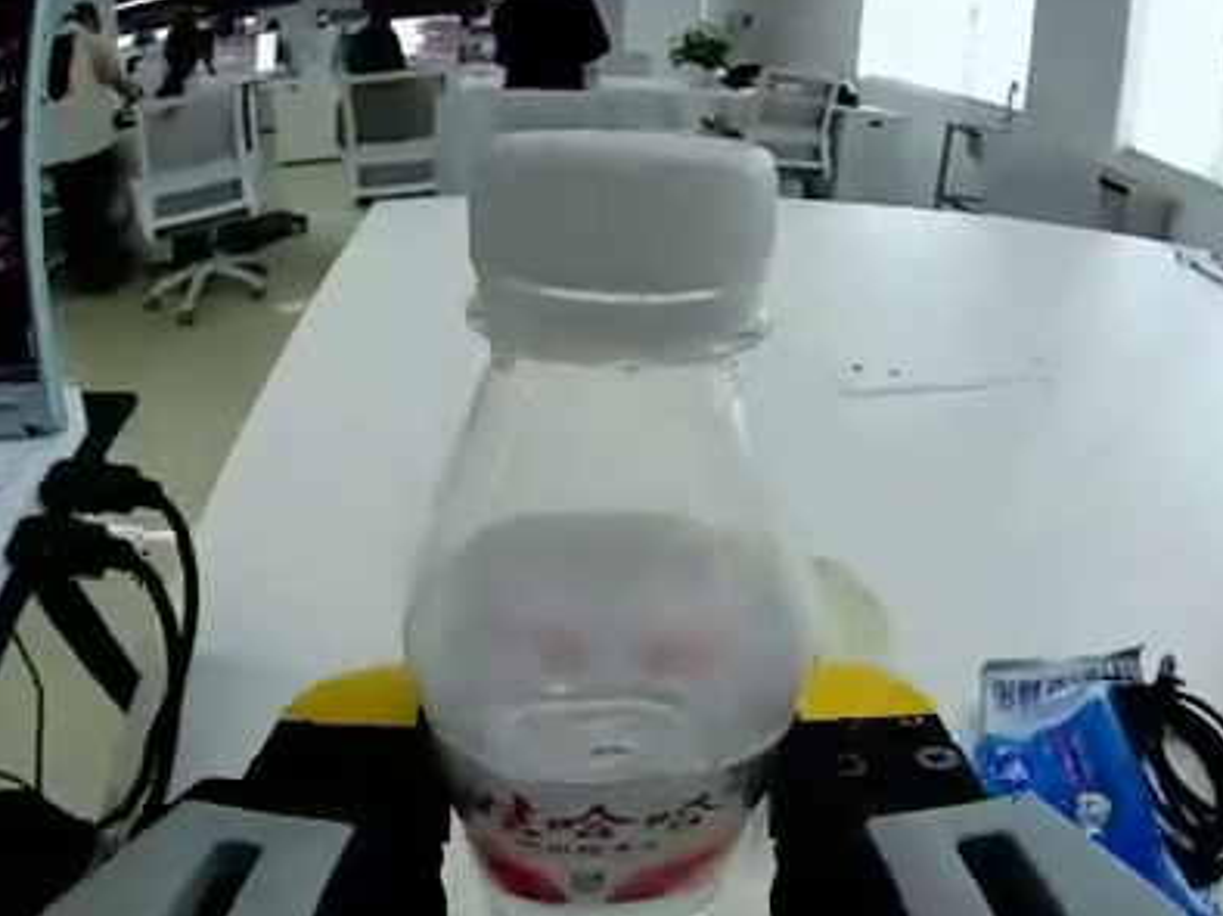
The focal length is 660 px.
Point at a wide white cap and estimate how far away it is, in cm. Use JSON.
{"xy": [622, 243], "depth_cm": 5.6}
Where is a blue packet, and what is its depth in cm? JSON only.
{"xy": [1056, 740], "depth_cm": 18.3}
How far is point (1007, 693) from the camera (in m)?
0.225
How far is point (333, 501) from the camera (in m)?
0.351
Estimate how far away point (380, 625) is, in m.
0.277
